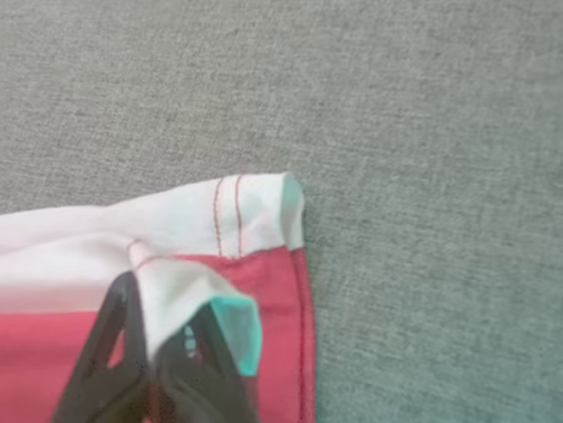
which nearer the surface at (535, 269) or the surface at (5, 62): the surface at (535, 269)
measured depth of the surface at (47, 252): 15.2 cm
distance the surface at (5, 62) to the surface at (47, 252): 9.3 cm
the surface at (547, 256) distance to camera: 14.0 cm
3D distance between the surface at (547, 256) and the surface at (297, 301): 5.2 cm
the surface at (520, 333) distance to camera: 13.5 cm
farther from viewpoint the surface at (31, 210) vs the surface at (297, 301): the surface at (31, 210)
